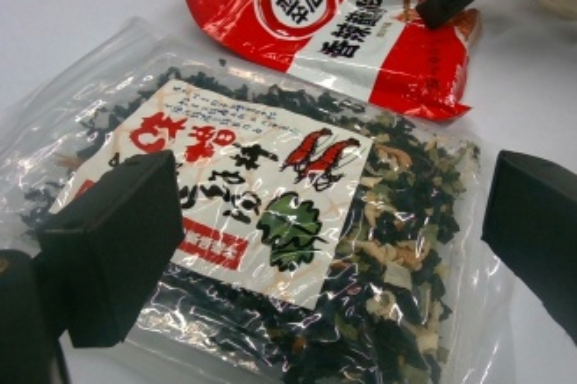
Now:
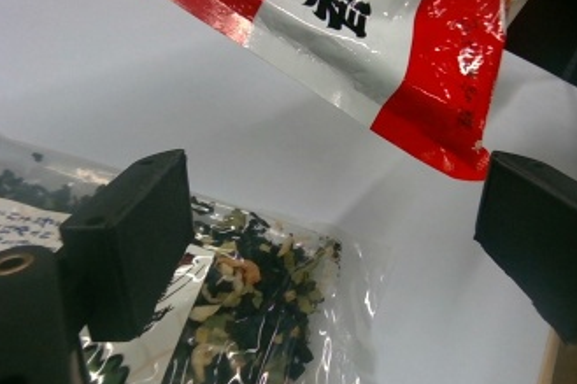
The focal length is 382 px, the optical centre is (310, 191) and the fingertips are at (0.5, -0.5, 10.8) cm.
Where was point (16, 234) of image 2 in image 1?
[220, 114]
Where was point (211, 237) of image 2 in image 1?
[367, 129]
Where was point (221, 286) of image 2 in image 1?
[381, 165]
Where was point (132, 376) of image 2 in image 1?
[322, 215]
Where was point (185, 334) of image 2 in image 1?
[357, 193]
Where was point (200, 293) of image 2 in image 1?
[365, 168]
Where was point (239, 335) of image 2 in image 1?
[399, 201]
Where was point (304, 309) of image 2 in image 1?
[449, 192]
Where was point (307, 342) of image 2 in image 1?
[454, 218]
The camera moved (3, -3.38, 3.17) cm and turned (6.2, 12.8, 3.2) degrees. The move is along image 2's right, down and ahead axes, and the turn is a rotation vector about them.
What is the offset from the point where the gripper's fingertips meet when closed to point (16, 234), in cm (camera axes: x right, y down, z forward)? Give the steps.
In image 1: (220, 114)
Lens distortion: small
Without the rotation = (220, 114) rotated by (-6.2, -12.8, -3.2) degrees = (122, 160)
Shift in x = 122 - 16 = 106 px
Pixels from centre = 122 - 310 = -188 px
Depth = (focal length · move right - pixels from centre · move ahead) / shift = (382 · 3 - (-188) · 3.17) / 106 = (1146 - (-595.96)) / 106 = 1741.96 / 106 = 16.4 cm
Right of the camera = (x - centre x) · depth / focal length = (16 - 310) · 16.4 / 382 = -12.6 cm
Down from the camera = (y - centre y) · depth / focal length = (234 - 191) · 16.4 / 382 = 1.8 cm
Offset = (right, down, depth) - fingertips = (-12.6, 1.8, 16.4) - (0.5, -0.5, 10.8) = (-13.1, 2.3, 5.6) cm
Between the fingers? no
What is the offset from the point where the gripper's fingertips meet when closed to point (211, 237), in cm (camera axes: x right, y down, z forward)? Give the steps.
In image 1: (367, 129)
Lens distortion: small
Without the rotation = (367, 129) rotated by (-6.2, -12.8, -3.2) degrees = (279, 171)
Shift in x = 279 - 211 = 68 px
Pixels from centre = 279 - 310 = -31 px
Depth = (focal length · move right - pixels from centre · move ahead) / shift = (382 · 3 - (-31) · 3.17) / 68 = (1146 - (-98.27)) / 68 = 1244.27 / 68 = 18.3 cm
Right of the camera = (x - centre x) · depth / focal length = (211 - 310) · 18.3 / 382 = -4.7 cm
Down from the camera = (y - centre y) · depth / focal length = (237 - 191) · 18.3 / 382 = 2.2 cm
Offset = (right, down, depth) - fingertips = (-4.7, 2.2, 18.3) - (0.5, -0.5, 10.8) = (-5.2, 2.7, 7.5) cm
Between the fingers? no
